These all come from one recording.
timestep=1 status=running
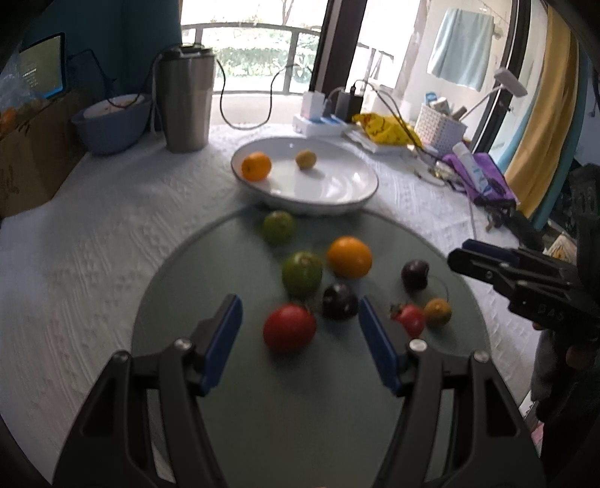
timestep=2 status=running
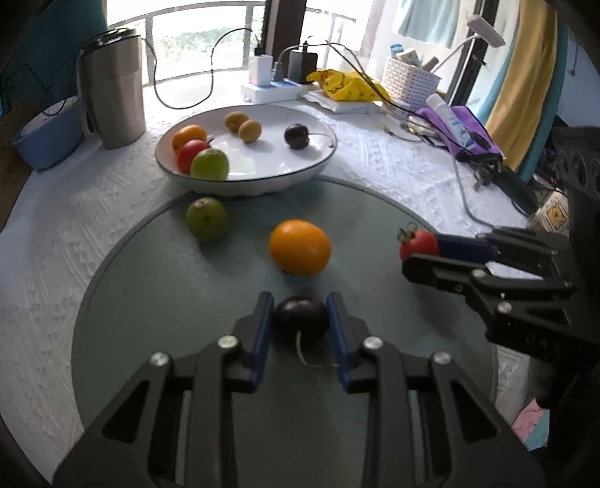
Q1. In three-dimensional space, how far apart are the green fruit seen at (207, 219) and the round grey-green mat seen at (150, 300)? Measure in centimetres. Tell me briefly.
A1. 6.4 cm

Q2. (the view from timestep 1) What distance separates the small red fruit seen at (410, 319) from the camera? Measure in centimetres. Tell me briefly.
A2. Close to 14.3 cm.

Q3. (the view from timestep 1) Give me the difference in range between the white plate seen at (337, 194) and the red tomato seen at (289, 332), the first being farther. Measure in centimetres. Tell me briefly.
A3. by 13.8 cm

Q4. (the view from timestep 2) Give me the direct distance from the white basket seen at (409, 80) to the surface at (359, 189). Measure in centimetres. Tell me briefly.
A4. Just about 33.2 cm.

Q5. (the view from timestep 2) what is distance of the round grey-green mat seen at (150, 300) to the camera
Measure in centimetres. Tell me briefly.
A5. Its depth is about 11.8 cm.

